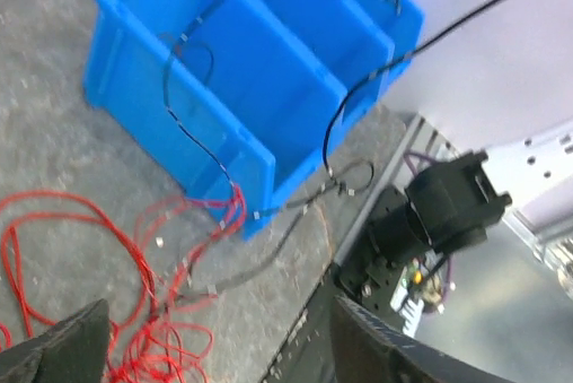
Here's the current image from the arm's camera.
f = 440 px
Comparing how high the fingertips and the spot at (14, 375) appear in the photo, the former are higher.
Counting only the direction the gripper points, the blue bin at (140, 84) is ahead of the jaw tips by 27.7 cm.
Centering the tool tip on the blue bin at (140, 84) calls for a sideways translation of 6.9 cm left.
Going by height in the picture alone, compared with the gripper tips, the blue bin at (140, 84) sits higher.
